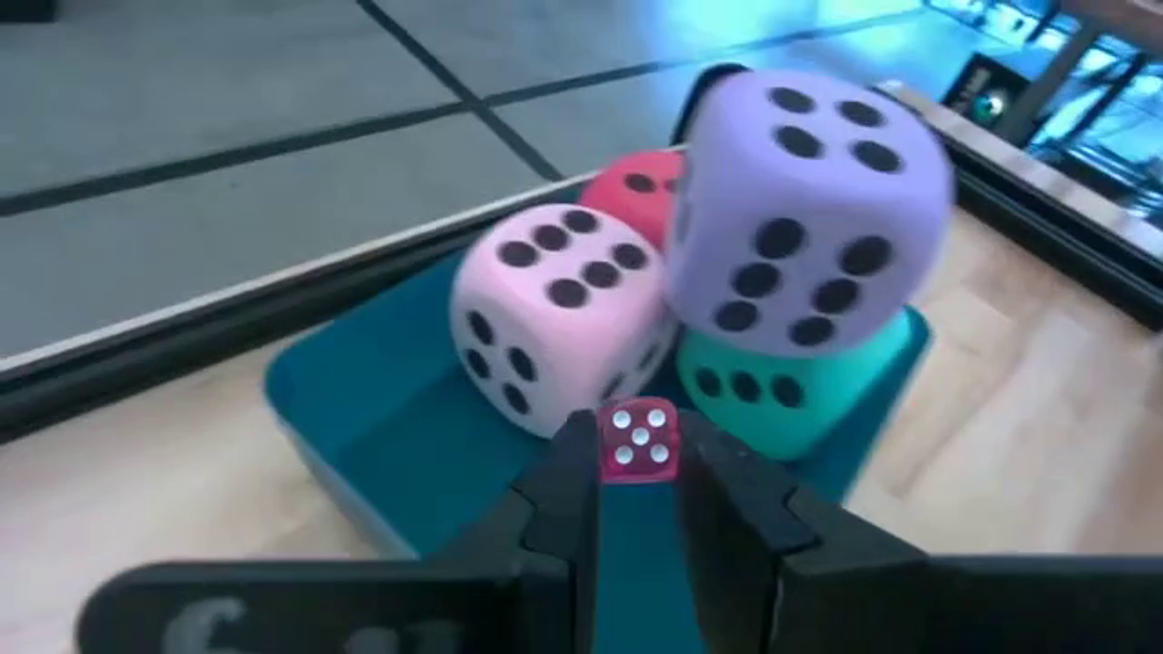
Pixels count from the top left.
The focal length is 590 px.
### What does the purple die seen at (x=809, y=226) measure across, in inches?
Approximately 3.3 in.

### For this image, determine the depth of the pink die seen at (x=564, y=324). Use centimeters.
Roughly 22.4 cm.

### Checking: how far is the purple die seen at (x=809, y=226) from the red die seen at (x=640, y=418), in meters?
Estimated: 0.111 m.

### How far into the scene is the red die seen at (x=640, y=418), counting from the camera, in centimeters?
Maybe 10.0 cm.

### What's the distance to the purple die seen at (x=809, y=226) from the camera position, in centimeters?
18.1 cm or so.

